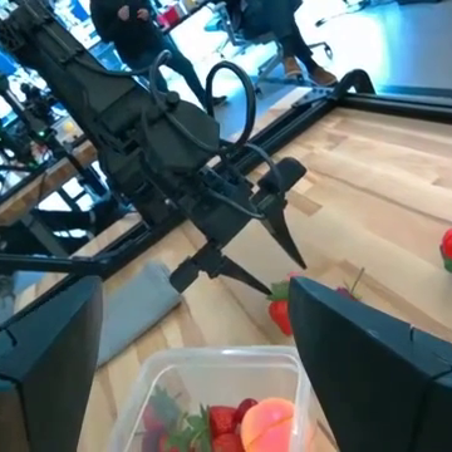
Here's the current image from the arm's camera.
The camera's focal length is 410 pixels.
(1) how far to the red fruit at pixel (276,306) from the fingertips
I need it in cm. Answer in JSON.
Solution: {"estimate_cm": 32.9}
